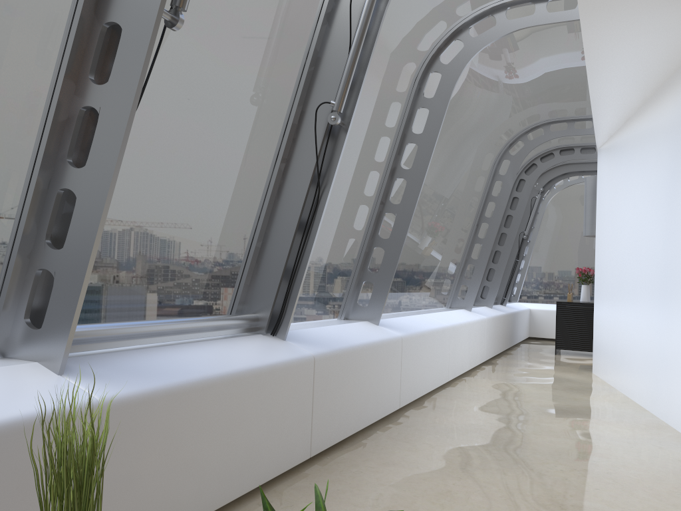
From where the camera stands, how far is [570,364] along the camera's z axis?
8.29 meters

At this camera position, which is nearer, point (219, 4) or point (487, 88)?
point (219, 4)

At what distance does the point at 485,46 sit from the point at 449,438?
116 inches

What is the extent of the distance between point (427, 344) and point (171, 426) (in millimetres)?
3469

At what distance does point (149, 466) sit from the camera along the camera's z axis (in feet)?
7.09

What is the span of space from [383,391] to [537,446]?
1.12m

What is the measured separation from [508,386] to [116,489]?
4996 mm

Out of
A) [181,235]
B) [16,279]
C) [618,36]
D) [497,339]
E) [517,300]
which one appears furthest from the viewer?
[517,300]

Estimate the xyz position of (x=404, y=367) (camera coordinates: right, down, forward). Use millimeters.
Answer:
(517, 911, 4797)

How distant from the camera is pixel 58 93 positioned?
2024 mm

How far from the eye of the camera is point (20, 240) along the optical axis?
2.06m

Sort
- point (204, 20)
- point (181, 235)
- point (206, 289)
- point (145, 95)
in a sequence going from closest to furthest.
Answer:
1. point (145, 95)
2. point (204, 20)
3. point (181, 235)
4. point (206, 289)

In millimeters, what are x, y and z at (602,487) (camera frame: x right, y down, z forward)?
(1420, 1257, 3199)

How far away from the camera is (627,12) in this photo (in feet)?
12.8

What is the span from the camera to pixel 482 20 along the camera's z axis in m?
4.73

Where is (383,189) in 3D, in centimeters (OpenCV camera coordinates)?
(35, -53, 481)

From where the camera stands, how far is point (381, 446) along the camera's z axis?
382cm

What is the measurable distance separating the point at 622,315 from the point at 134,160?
5506 mm

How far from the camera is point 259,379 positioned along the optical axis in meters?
2.83

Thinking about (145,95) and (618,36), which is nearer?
(145,95)

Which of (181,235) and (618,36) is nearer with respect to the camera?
(181,235)

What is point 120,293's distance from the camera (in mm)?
2619

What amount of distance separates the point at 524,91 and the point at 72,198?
5480mm
